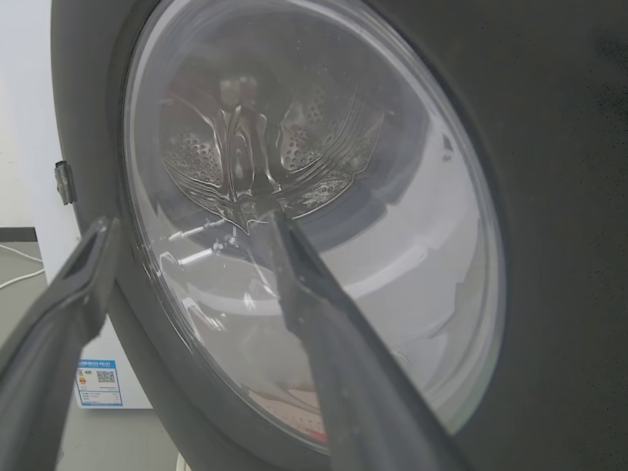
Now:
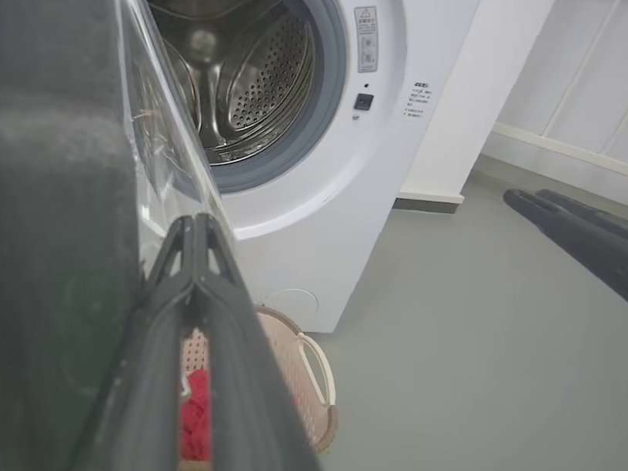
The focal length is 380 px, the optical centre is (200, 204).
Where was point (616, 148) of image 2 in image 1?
out of view
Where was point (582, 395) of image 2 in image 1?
out of view
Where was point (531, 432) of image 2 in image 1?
out of view
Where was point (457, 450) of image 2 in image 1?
out of view
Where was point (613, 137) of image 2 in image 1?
out of view
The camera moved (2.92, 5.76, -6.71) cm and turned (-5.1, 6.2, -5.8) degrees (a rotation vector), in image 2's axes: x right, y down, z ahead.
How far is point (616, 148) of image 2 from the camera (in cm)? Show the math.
Same point in image 1: out of view, so can't triangulate
Depth ≈ 120.5 cm
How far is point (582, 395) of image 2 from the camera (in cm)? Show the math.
Same point in image 1: out of view, so can't triangulate
Depth ≈ 70.3 cm
